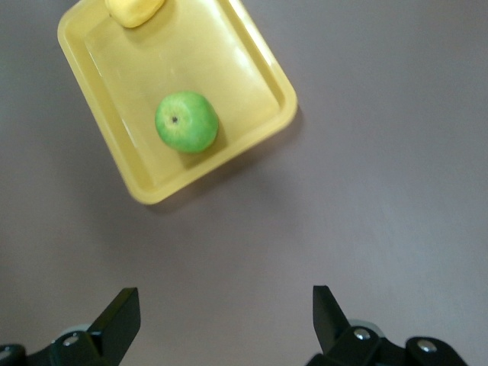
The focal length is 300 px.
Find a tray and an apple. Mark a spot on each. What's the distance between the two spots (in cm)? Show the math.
Tray: at (203, 47), depth ≈ 42.0 cm
Apple: at (187, 120), depth ≈ 34.7 cm
Offset in the image plane ≈ 12.0 cm
Depth offset = 42.0 − 34.7 = 7.3 cm
Straight-line distance = √(offset in the image plane² + depth offset²) = √(12.0² + 7.3²) = 14.0 cm
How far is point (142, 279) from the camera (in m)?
0.434
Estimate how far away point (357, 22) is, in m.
0.377
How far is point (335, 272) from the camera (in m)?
0.372
